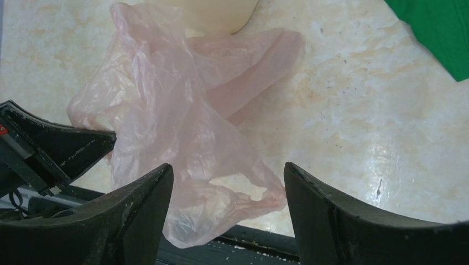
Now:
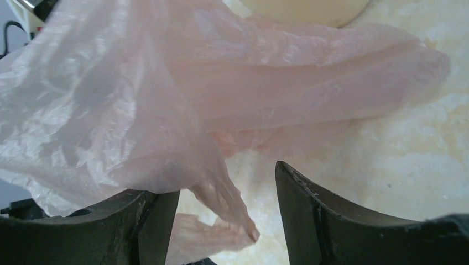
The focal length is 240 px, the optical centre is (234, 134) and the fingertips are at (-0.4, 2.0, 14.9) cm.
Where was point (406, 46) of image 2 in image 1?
[281, 35]
